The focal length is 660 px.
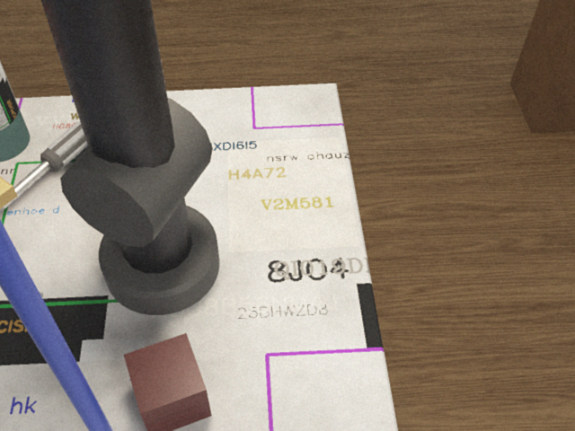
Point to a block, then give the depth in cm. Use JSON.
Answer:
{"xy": [168, 384], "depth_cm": 46.5}

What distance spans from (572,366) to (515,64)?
1.076 metres

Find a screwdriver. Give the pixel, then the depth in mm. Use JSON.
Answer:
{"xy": [54, 157], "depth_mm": 637}

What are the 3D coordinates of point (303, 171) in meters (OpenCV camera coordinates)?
(0.015, -0.044, 0.659)

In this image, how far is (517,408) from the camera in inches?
57.47

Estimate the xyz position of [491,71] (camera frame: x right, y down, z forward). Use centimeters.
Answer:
(66.1, -46.8, 216.7)

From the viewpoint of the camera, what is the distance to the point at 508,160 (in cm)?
192.1

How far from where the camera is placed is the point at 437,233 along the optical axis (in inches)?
69.09

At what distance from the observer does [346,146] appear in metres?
0.682

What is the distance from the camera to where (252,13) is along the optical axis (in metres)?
2.359

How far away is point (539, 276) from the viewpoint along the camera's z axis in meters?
1.675

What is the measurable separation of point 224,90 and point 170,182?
302 millimetres

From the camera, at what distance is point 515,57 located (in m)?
2.210

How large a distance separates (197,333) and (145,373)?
0.265 ft

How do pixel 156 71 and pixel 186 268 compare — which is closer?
pixel 156 71

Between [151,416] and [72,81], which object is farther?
[151,416]

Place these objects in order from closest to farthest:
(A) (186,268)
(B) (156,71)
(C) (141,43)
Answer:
(C) (141,43) < (B) (156,71) < (A) (186,268)

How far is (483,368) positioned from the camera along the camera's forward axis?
1516mm

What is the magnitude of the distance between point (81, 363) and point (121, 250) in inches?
3.82
